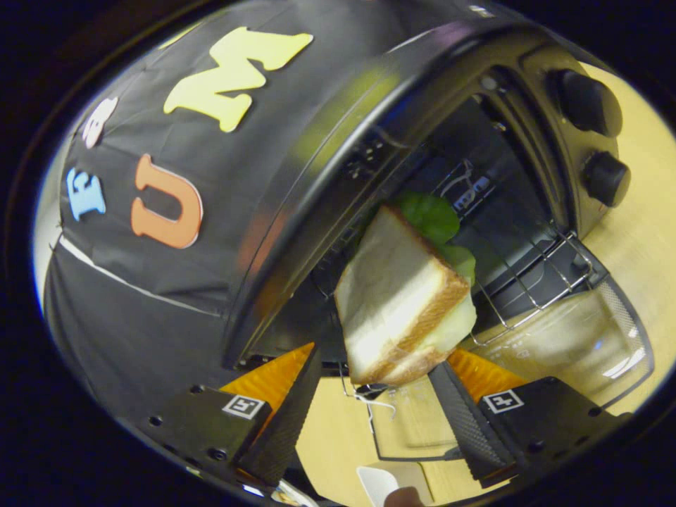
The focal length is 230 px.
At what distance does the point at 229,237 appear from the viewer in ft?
1.998

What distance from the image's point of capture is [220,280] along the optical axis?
697mm

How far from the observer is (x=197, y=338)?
0.714 m

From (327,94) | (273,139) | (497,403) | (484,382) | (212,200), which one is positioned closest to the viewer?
(497,403)

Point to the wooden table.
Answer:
(662,232)

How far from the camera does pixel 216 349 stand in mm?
727

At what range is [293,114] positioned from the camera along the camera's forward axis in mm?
423

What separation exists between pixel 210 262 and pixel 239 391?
679mm

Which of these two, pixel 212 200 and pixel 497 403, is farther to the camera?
pixel 212 200

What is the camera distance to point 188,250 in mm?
617

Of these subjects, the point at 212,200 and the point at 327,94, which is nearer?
the point at 327,94

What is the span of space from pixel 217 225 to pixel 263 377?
23.50 inches

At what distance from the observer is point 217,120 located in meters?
0.407

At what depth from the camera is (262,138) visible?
0.456 m

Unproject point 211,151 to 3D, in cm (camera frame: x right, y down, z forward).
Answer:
(-34.0, -29.6, 45.8)

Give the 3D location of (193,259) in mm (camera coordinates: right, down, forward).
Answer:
(-485, 20, 638)

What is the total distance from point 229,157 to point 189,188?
0.162m

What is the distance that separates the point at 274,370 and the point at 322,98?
55.9 cm
